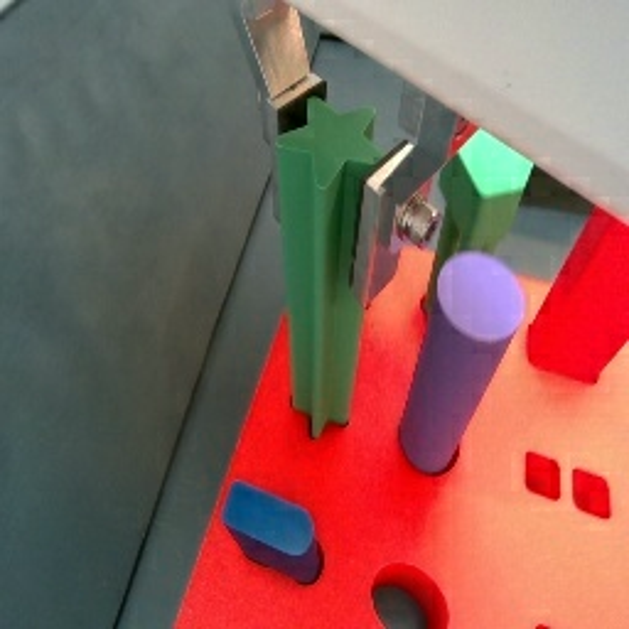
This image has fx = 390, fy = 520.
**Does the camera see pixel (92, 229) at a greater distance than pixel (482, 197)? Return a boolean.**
true

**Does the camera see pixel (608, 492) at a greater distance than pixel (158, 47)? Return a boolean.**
false

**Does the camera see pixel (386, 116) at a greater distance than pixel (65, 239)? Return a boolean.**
true

